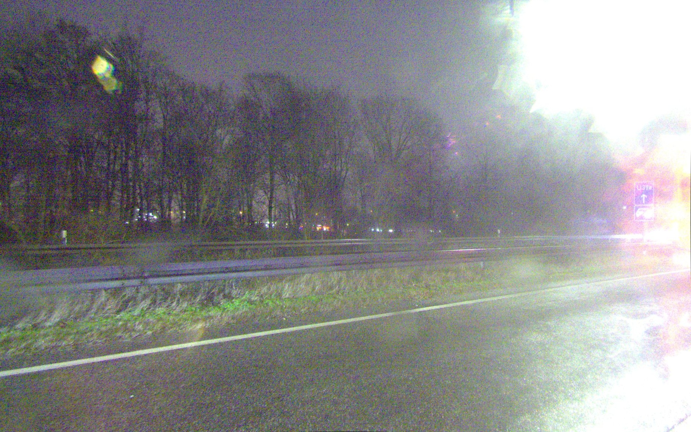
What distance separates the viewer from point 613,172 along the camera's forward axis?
49.1ft

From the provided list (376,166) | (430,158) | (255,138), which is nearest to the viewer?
(255,138)

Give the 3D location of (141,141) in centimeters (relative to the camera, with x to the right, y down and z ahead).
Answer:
(-1823, -653, 3131)

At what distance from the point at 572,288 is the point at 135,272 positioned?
8255 millimetres

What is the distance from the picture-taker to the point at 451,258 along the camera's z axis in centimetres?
835

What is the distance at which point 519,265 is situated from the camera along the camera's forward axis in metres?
9.81

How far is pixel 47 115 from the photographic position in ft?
69.5

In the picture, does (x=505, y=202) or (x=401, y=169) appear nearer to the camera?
(x=401, y=169)

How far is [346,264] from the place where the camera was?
6.84 metres

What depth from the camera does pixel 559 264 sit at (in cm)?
1049

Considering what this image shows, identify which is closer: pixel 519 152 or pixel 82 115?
pixel 82 115

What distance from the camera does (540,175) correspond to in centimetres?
6157

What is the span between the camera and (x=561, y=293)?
708 centimetres

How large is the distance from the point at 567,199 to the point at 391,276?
1369 inches

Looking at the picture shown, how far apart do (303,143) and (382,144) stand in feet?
17.6

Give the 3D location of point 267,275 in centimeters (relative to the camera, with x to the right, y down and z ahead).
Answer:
(-155, 105, 684)

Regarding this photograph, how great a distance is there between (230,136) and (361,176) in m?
7.89

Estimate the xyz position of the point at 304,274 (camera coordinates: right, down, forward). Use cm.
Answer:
(-84, 104, 680)

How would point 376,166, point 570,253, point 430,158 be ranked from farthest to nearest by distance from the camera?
point 430,158 > point 376,166 > point 570,253

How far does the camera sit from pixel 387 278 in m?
7.43

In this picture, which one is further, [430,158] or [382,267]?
[430,158]

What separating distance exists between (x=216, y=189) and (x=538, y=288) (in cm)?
1595

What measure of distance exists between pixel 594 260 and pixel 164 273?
12565 millimetres
